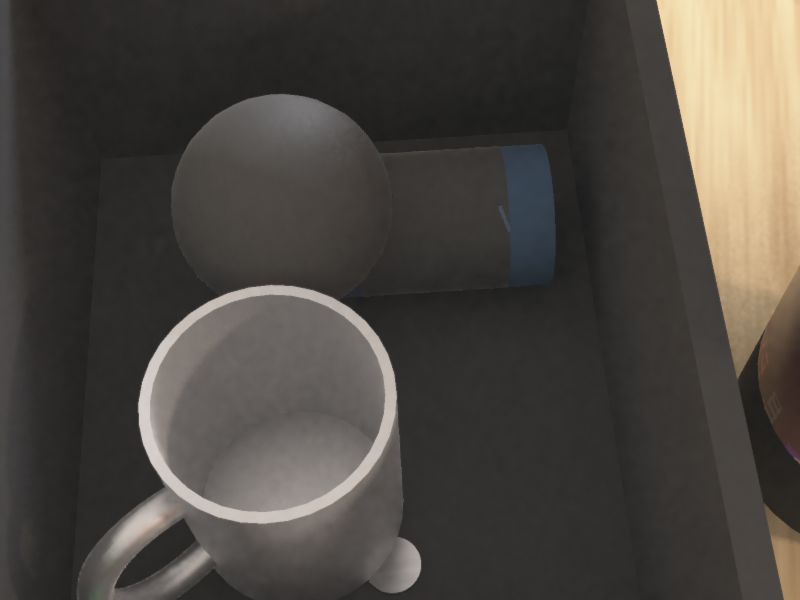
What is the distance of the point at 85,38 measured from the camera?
15.87 inches

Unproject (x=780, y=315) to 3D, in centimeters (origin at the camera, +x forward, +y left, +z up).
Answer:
(35.5, -11.3, -0.5)

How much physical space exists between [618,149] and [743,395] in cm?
9.4

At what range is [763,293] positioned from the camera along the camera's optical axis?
433 mm

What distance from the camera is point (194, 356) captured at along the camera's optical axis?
34.1 centimetres

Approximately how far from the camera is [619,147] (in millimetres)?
366

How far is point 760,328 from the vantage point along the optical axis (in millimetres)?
427

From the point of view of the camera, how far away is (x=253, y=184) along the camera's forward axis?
32.9 cm

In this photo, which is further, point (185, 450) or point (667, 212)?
point (185, 450)

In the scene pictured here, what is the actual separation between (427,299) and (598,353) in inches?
2.52

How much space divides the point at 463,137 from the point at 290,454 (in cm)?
14.7

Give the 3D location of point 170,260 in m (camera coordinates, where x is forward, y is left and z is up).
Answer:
(0.442, 0.085, 0.015)

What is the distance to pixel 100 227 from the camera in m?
0.450

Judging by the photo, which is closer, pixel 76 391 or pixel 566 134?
pixel 76 391

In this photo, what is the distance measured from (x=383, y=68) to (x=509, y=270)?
0.088 meters

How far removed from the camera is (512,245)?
1.301ft

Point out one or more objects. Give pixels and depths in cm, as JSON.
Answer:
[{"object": "mug", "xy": [264, 443], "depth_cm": 40.1}]

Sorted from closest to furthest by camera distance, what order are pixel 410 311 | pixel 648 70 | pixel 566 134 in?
pixel 648 70
pixel 410 311
pixel 566 134
